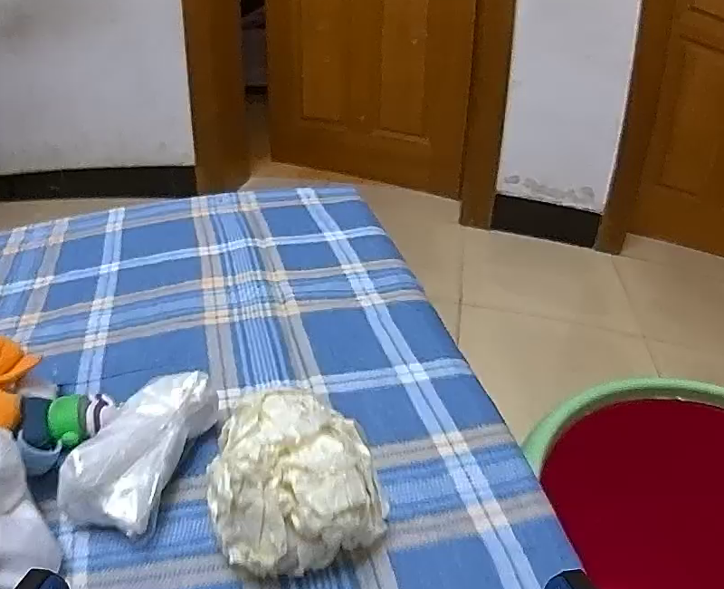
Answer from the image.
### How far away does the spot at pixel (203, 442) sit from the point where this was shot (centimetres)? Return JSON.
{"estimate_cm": 21.3}

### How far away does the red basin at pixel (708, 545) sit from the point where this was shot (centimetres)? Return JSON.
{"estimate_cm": 32.8}

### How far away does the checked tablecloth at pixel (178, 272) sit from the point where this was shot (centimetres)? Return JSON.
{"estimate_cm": 33.4}

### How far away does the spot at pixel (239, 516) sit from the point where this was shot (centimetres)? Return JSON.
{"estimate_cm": 15.0}

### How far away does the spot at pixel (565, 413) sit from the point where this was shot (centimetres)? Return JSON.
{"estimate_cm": 28.3}

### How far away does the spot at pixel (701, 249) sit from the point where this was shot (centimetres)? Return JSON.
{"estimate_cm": 184.6}

